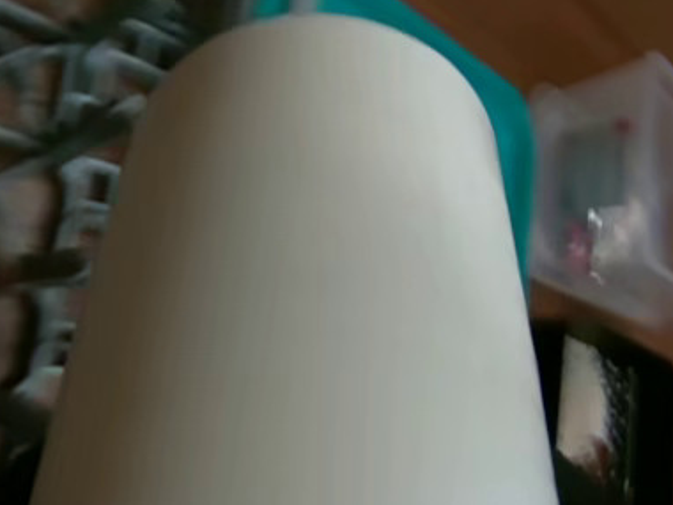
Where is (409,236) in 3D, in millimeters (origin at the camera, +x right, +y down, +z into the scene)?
(9, -2, 76)

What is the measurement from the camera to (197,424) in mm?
61

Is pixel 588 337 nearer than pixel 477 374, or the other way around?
pixel 477 374

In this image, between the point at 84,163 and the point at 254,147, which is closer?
the point at 254,147

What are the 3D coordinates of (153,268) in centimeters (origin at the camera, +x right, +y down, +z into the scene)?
(-2.4, 0.2, 7.3)

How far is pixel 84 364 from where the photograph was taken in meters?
0.072

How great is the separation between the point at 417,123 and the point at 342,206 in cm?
2.2

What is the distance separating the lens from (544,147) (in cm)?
53.8

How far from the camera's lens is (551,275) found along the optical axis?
0.545m

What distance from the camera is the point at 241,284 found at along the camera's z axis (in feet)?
0.225

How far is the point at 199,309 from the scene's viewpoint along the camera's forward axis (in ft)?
0.222

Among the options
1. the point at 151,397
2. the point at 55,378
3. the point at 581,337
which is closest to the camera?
the point at 151,397

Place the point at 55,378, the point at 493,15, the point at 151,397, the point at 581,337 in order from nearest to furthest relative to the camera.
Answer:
the point at 151,397 < the point at 55,378 < the point at 493,15 < the point at 581,337

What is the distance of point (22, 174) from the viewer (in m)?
0.226

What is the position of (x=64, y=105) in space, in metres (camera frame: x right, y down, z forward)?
(-0.117, -0.063, 0.237)

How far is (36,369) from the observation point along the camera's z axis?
225mm

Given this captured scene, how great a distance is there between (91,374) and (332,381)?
0.101 ft

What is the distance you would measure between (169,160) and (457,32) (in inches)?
17.51

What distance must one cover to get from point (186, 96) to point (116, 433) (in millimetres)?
52

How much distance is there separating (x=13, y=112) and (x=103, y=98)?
0.039m

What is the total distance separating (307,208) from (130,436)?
0.034 m

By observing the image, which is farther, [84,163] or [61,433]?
[84,163]

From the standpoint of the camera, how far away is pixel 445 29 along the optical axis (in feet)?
1.525
